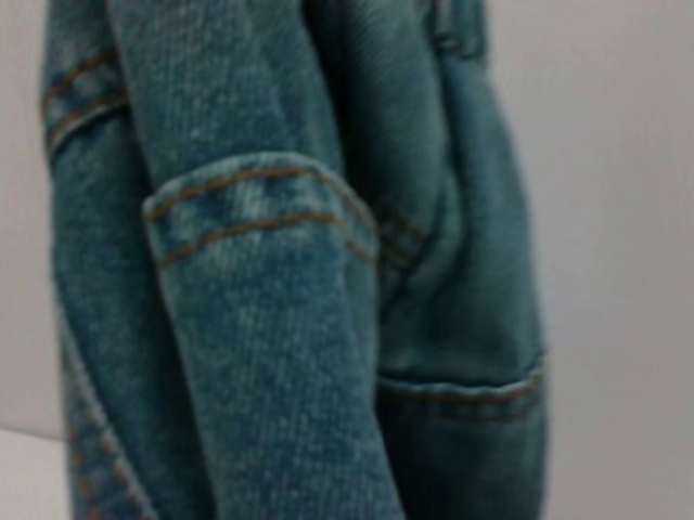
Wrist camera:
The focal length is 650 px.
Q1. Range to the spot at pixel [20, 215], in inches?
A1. Approximately 20.5 in.

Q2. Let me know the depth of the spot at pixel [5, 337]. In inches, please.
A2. About 22.1 in.

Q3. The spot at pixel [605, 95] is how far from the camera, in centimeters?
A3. 34.6 cm from the camera.

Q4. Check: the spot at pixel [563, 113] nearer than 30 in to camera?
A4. yes

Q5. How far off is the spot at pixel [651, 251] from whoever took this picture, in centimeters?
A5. 35.1 cm.

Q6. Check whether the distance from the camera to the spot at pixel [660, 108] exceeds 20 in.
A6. no

